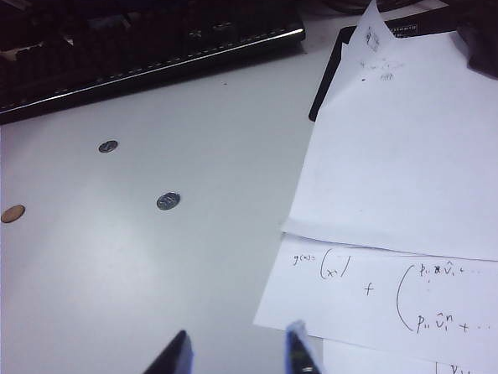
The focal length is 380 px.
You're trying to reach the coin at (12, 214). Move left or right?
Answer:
left
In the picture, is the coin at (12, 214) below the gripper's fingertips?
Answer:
no
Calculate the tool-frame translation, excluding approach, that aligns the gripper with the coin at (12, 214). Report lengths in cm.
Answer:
left 22.0 centimetres, down 11.0 centimetres
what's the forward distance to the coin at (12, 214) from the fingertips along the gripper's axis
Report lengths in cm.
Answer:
approx. 20.2 centimetres
